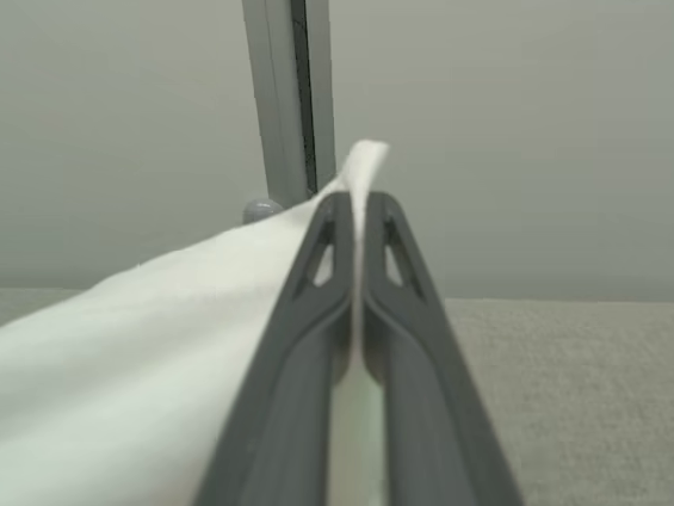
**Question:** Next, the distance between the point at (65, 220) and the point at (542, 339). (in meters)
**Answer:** 0.481 m

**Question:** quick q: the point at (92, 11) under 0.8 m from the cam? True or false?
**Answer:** true

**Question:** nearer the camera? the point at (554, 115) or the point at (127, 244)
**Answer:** the point at (554, 115)

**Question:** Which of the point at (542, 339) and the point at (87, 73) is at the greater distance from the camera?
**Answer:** the point at (87, 73)

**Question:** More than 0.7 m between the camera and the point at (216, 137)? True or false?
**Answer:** false

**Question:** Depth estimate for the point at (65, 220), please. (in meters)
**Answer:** 0.581 m

